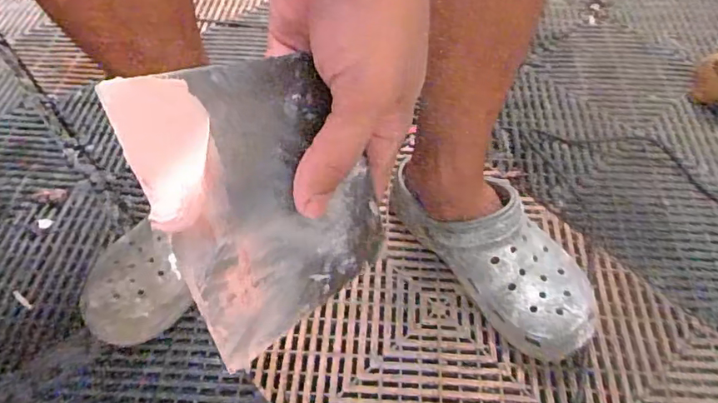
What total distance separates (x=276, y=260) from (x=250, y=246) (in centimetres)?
1.6

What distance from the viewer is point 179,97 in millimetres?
205

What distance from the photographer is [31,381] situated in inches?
21.73

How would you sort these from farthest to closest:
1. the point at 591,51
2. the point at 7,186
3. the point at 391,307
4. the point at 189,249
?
1. the point at 591,51
2. the point at 7,186
3. the point at 391,307
4. the point at 189,249

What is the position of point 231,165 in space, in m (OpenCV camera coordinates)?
(-0.053, -0.015, 0.227)

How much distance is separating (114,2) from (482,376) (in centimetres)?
47.4

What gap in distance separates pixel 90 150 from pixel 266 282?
2.016 feet

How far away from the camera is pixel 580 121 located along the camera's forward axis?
762 mm

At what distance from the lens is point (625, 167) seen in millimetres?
708

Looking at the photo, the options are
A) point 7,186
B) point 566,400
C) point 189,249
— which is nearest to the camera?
point 189,249

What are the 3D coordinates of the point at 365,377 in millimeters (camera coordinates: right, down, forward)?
(6, 179, 547)

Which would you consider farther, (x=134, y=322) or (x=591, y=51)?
(x=591, y=51)

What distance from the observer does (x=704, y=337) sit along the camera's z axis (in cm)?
56.6

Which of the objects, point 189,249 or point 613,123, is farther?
point 613,123

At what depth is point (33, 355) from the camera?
1.874 ft

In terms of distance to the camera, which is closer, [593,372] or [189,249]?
[189,249]

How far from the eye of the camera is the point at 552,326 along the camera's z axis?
508 millimetres

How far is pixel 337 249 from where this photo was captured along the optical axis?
27.3cm

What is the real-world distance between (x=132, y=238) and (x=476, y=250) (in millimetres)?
382

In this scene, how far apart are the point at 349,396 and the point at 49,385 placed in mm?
305

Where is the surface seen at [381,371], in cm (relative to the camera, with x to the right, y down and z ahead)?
(2.3, 17.4, 55.0)

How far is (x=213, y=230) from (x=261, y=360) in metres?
0.365

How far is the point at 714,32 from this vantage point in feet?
2.776
